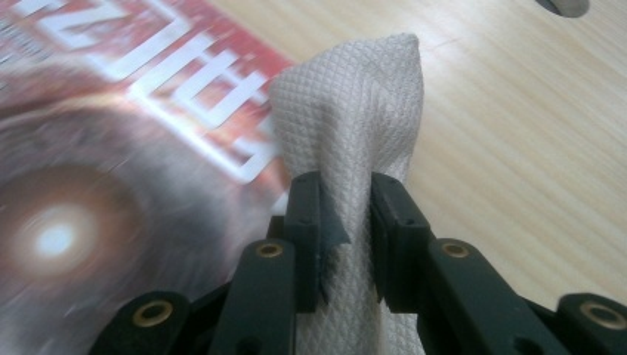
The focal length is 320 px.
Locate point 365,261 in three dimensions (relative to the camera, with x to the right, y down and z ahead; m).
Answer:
(0.013, 0.020, 0.078)

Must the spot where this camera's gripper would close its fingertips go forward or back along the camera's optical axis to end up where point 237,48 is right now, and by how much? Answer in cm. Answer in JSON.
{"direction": "forward", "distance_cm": 2.1}

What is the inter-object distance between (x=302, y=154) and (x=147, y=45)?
0.083m

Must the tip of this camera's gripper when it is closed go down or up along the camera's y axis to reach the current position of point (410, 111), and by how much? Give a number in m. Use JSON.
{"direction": "up", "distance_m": 0.027}

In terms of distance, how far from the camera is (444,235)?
0.128 m

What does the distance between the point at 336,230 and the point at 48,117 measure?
0.345 ft

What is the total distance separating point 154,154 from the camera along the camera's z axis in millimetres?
110

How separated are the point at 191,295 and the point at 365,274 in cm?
5.5

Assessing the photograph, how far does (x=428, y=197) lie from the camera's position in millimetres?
133

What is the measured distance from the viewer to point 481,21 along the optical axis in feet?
0.601

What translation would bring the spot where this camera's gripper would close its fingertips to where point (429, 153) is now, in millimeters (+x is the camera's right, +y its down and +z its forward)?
(43, -17, 29)

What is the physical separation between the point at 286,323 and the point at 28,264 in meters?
0.090

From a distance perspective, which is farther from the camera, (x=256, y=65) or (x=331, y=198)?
(x=256, y=65)

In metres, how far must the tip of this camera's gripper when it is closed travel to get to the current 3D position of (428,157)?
0.053

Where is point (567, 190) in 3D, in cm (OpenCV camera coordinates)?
(11.9, 0.6, 14.9)

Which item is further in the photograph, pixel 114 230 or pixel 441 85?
pixel 441 85

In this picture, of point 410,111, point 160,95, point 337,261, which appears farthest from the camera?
point 160,95

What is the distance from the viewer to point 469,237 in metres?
0.130

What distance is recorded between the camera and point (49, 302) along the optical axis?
0.294ft

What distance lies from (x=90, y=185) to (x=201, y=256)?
0.140 ft

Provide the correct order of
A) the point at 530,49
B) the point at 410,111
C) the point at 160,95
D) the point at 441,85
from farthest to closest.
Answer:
the point at 530,49
the point at 441,85
the point at 160,95
the point at 410,111

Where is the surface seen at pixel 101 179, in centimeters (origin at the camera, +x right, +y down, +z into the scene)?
(-6.9, 0.1, 10.4)

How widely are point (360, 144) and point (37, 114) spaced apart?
0.108m

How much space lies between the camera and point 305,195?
0.079 metres

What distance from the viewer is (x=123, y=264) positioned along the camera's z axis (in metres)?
0.097

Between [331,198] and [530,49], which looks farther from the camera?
[530,49]

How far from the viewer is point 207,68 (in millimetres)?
127
